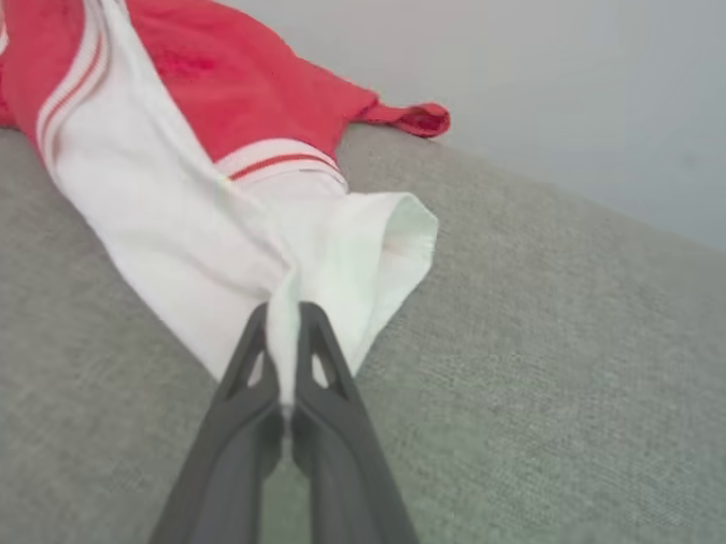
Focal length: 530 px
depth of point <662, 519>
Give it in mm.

approximately 162 mm

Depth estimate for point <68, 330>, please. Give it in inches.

approximately 5.6 in

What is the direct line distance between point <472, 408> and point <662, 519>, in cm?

approximately 5.6 cm

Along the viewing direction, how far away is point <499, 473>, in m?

approximately 0.156 m

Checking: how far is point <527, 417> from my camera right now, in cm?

approximately 17.0 cm

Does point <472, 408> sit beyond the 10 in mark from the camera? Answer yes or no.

no

